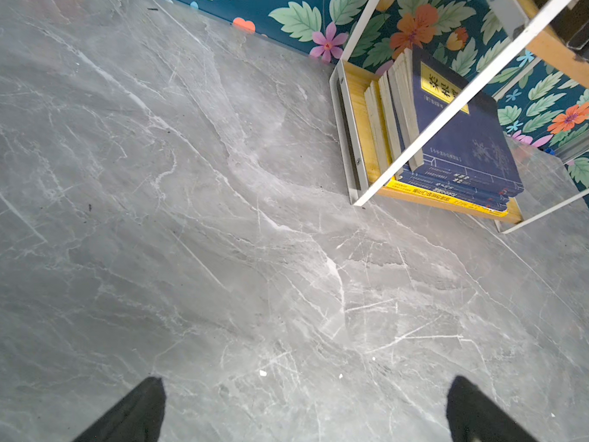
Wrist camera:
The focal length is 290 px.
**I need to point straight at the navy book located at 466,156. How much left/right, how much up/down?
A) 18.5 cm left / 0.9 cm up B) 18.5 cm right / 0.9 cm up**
B) 18.5 cm right / 0.9 cm up

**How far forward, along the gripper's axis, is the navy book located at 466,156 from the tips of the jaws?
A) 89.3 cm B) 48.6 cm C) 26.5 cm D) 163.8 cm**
C) 26.5 cm

